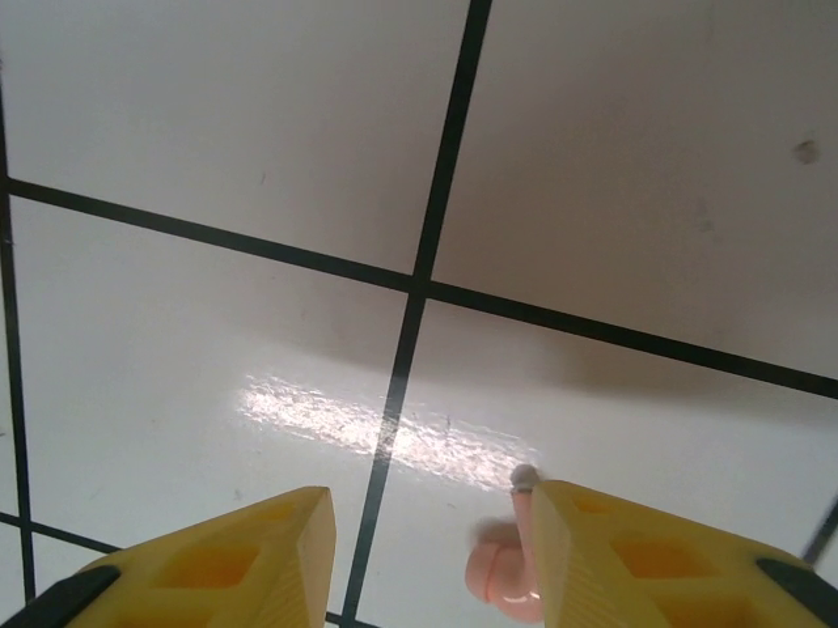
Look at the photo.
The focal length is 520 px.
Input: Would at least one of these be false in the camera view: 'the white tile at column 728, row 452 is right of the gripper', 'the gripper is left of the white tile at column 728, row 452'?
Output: No
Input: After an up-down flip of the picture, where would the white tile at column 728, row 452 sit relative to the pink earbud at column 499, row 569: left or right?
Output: Right
